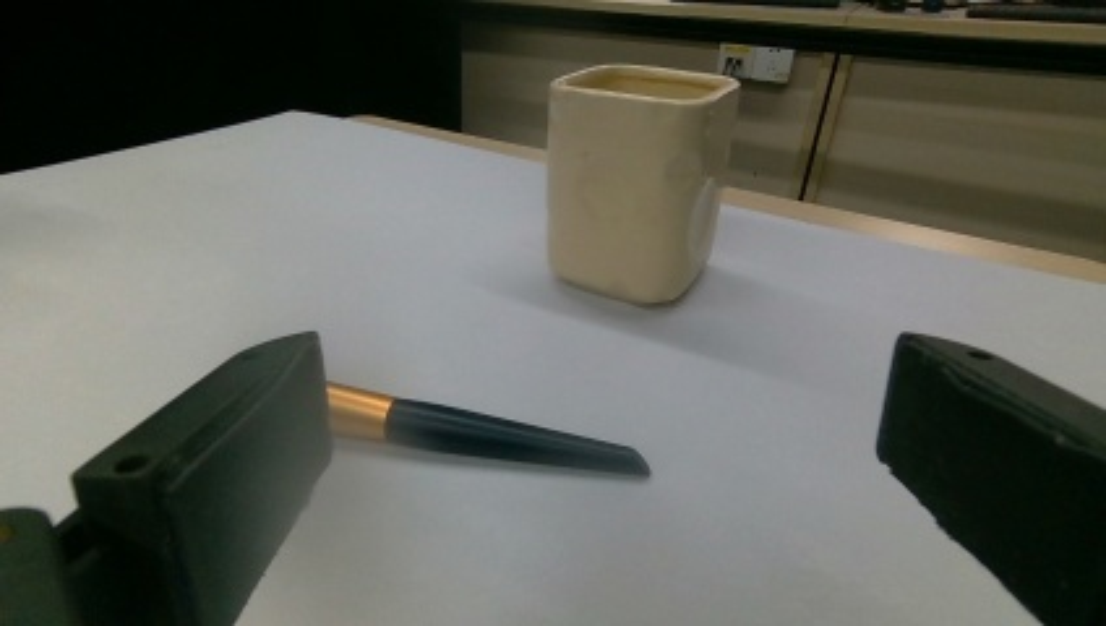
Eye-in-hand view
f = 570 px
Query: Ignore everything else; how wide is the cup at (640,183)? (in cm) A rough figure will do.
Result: 9 centimeters
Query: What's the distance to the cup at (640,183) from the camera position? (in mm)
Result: 265 millimeters
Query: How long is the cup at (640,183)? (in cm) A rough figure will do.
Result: 13 centimeters
